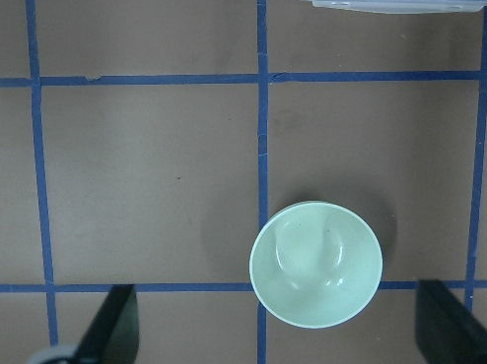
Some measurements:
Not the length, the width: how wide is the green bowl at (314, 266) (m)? 0.131 m.
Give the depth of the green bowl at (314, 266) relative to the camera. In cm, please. 51.8 cm.
